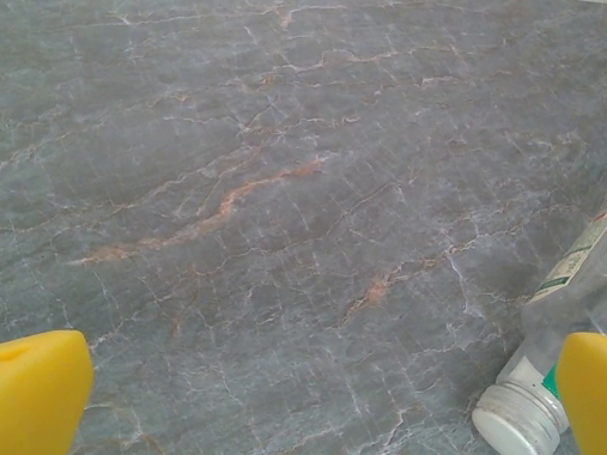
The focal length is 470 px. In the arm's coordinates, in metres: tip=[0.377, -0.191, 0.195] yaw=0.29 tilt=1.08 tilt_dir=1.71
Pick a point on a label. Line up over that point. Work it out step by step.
Label: pixel (566, 268)
Where the gripper would land: (236, 447)
Error right in the image ≈ 0.188 m
Error up in the image ≈ 0.095 m
Image right, in the arm's axes = (cos(yaw), sin(yaw)) = (cos(0.29), sin(0.29)) = (0.958, 0.286)
Image up, in the arm's axes = (-sin(yaw), cos(yaw)) = (-0.286, 0.958)
Move = error right * image right + error up * image up = 0.188 * (0.958, 0.286) + 0.095 * (-0.286, 0.958) = (0.153, 0.145) m
New position = tip + move = (0.377, -0.191) + (0.153, 0.145) = (0.530, -0.046) m
Distance to move = sqrt(0.153^2 + 0.145^2) = 0.211 m
Lined up before moving (within 0.02 m)? 0.211 >= 0.02, so no
